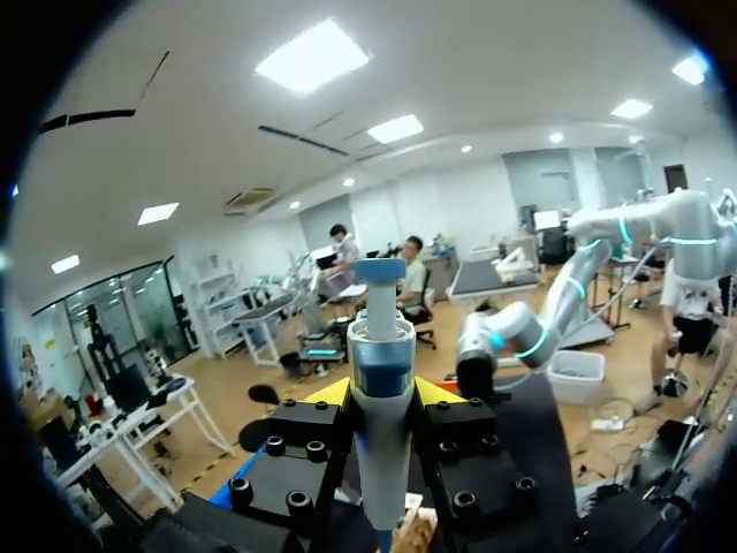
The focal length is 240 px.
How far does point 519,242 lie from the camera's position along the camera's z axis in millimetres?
3821

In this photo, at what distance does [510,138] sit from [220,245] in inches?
231.03

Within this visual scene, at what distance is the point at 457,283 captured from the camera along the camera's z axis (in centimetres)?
207.8

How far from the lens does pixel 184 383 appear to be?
1.23 m

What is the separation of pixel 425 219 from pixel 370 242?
1467 mm

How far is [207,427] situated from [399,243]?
5090 mm

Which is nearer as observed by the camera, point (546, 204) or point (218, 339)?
point (218, 339)

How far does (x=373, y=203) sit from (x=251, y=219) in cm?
282.7

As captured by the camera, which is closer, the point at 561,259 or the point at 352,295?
the point at 352,295

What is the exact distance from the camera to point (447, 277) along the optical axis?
13.176ft

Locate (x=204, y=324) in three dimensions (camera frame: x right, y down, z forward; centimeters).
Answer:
(-336.8, 68.2, 375.3)

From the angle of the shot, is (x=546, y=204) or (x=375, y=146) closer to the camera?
(x=375, y=146)

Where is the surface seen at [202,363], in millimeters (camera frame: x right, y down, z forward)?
(-3378, 1416, 3560)

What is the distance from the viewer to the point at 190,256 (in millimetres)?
3577

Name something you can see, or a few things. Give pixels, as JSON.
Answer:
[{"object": "pipette", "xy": [381, 346]}]

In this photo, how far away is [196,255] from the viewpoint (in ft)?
12.09

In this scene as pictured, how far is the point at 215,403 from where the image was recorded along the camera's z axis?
87.72 inches

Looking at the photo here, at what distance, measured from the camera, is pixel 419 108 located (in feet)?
7.22
